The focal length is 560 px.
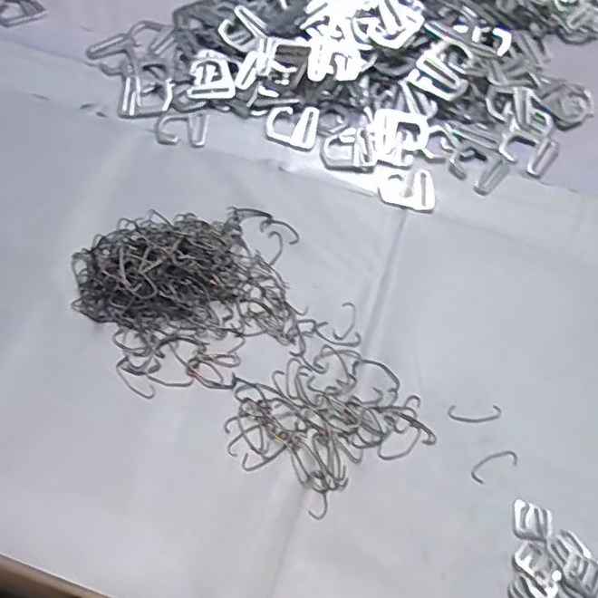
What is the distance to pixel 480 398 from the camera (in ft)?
1.429

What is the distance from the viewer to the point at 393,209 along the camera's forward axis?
520 millimetres

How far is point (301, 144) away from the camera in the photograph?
0.555 m

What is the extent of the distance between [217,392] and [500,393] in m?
0.219

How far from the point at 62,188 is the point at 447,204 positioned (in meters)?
0.354

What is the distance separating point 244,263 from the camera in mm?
483

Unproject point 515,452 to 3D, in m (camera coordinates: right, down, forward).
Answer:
(0.160, 0.114, 0.416)

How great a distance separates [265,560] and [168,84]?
0.459 metres

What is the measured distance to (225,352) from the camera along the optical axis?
0.450 m

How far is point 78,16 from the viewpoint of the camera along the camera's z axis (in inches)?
24.67

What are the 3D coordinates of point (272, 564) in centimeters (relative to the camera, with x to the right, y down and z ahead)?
(-1.8, 17.8, 37.7)

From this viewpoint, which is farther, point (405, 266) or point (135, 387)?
point (405, 266)

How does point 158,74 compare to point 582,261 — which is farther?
point 158,74

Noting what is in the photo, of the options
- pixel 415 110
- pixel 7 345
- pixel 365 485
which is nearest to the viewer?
pixel 365 485

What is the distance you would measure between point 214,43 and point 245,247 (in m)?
0.244

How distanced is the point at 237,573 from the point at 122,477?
10.6 cm

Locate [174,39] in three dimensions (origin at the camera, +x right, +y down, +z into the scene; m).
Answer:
(-0.136, -0.282, 0.612)

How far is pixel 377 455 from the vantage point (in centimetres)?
41.3

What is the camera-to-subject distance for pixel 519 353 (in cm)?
45.2

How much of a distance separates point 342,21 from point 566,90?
0.797 ft

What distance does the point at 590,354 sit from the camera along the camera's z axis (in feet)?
1.483

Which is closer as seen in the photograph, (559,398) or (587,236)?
(559,398)

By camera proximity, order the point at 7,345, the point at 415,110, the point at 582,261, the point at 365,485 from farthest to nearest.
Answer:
1. the point at 415,110
2. the point at 582,261
3. the point at 7,345
4. the point at 365,485
